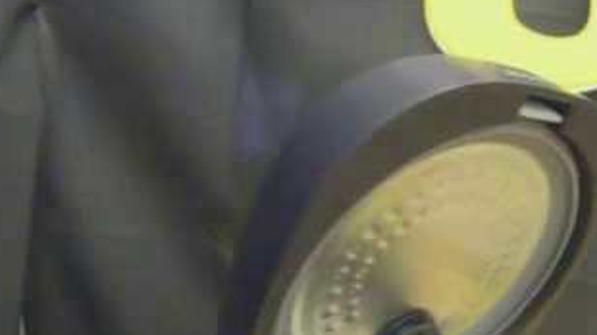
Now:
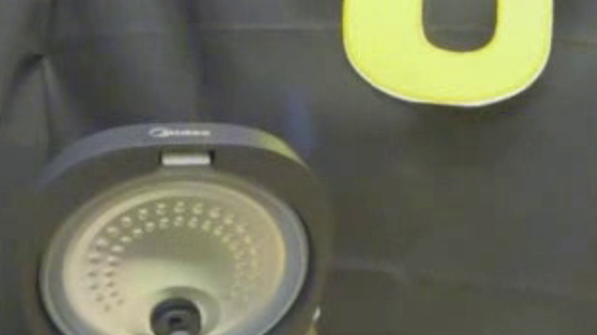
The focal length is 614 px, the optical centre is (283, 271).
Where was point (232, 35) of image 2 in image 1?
out of view
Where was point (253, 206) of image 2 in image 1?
[550, 179]
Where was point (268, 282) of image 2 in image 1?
[509, 277]
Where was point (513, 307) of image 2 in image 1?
[585, 304]
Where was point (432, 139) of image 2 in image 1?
hidden
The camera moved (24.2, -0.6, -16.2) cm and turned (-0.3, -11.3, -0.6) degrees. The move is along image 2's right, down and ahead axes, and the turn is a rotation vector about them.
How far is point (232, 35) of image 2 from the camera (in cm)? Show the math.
Same point in image 1: out of view, so can't triangulate
Depth ≈ 92.5 cm
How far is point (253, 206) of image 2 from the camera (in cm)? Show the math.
Same point in image 1: (550, 179)
Lens distortion: too large to triangulate
Depth ≈ 45.9 cm
